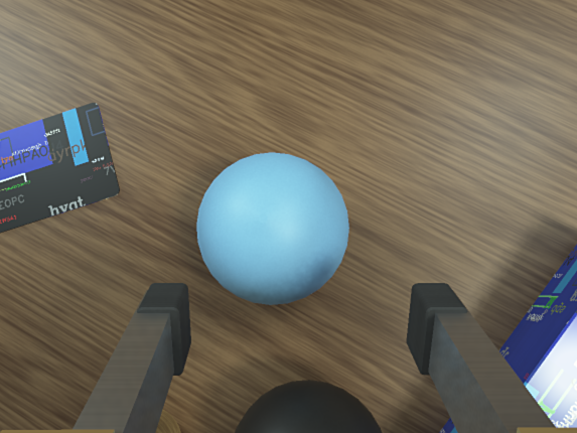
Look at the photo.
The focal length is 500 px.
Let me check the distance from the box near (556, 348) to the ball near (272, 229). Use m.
0.119 m
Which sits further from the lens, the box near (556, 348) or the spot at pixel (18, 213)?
the spot at pixel (18, 213)
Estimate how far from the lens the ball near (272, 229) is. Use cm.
18.8 cm
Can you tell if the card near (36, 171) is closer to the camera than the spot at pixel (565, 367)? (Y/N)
N
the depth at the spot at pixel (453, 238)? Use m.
0.247 m
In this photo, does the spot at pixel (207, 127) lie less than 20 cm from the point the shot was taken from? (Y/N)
N
